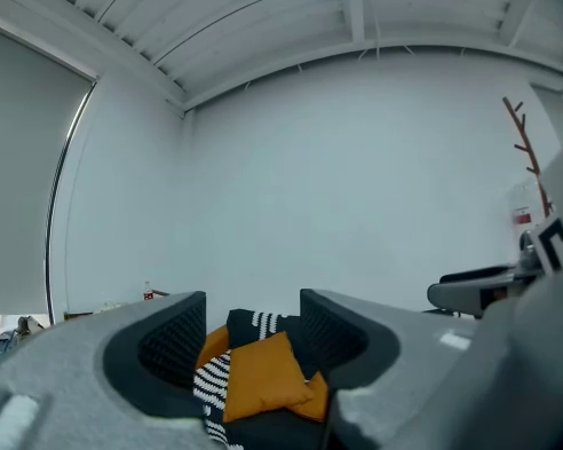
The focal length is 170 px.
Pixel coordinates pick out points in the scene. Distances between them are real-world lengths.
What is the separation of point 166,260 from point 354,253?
156.1 centimetres

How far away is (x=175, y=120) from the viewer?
5.008 ft

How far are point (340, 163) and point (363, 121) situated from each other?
38.4 cm

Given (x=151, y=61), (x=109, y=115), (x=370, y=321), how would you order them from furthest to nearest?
1. (x=151, y=61)
2. (x=109, y=115)
3. (x=370, y=321)

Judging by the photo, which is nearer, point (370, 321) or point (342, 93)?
point (370, 321)

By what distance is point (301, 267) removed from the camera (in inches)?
46.08

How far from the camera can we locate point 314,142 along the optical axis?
1227mm

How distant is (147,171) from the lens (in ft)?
4.008

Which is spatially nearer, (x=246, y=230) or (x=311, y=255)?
(x=311, y=255)

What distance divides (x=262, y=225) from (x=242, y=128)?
0.942 metres

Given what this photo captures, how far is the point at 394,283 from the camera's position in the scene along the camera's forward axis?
984 mm

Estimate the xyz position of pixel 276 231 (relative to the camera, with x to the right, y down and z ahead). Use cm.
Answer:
(-3.6, 5.0, 124.8)

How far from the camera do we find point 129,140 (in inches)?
40.64

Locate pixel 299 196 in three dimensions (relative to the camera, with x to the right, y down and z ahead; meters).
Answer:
(0.128, -0.202, 1.224)

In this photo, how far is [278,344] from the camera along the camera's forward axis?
38.16 inches

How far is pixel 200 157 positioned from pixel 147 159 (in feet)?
1.751

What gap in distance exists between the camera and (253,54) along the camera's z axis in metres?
1.206

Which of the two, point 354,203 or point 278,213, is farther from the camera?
point 278,213

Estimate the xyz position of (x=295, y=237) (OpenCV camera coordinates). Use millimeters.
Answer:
(99, 87, 1204)

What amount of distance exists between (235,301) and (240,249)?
423 mm

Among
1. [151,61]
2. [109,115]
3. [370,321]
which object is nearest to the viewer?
[370,321]

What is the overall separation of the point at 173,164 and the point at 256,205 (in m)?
1.072

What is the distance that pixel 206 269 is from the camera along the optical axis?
4.544ft
